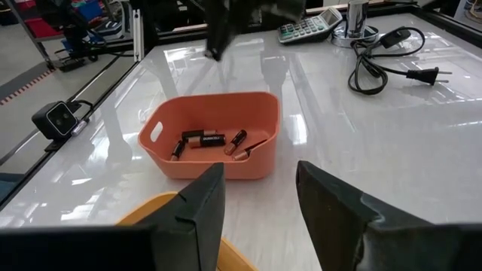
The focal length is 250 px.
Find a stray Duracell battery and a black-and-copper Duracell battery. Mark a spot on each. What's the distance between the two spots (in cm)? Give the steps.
Stray Duracell battery: pixel (181, 144), depth ≈ 32.3 cm
Black-and-copper Duracell battery: pixel (242, 135), depth ≈ 31.4 cm
Difference in the image plane ≈ 8.0 cm
Depth difference = 32.3 - 31.4 = 0.9 cm
Total distance = sqrt(difference in the image plane^2 + depth difference^2) = sqrt(8.0^2 + 0.9^2) = 8.1 cm
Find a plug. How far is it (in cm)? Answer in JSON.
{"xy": [425, 75], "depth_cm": 35.5}
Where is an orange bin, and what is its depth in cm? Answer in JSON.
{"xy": [230, 112], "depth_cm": 32.2}
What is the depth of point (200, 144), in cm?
31.9
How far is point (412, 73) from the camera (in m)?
0.364
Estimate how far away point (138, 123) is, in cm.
40.1
